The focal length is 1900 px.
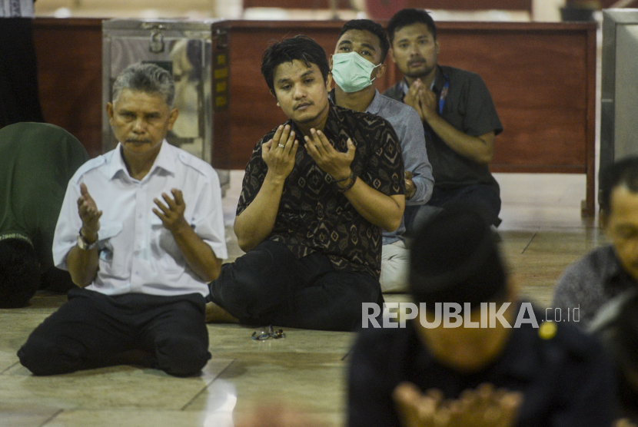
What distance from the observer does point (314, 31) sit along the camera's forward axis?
1323 cm

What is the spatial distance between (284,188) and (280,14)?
838 inches

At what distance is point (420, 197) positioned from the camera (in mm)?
8180

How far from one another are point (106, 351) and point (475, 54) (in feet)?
23.8

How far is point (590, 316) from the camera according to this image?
4148 mm

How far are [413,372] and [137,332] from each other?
3.18 metres

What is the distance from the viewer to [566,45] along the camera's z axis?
1273 cm

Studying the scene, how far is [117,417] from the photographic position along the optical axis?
17.1 ft

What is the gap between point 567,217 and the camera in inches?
472

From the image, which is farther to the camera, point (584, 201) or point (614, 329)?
point (584, 201)

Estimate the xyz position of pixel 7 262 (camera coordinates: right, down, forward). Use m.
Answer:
(-1.25, 0.20, 7.60)

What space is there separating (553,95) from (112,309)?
7.25m

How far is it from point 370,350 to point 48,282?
18.0 ft

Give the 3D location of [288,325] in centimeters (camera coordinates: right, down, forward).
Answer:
(-11, 42, 717)

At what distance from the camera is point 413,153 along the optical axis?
8.39m

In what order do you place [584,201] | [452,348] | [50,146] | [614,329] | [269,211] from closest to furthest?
1. [452,348]
2. [614,329]
3. [269,211]
4. [50,146]
5. [584,201]

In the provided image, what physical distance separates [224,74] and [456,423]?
10493mm

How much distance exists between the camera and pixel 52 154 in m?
8.45

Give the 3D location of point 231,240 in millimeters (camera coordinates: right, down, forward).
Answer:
(-492, 154, 10687)

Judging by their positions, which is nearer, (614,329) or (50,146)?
(614,329)

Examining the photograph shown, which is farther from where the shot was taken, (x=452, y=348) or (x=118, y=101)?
(x=118, y=101)

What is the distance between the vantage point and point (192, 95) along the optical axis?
41.3 ft

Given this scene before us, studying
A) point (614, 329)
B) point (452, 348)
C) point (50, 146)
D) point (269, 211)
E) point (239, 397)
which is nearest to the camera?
point (452, 348)
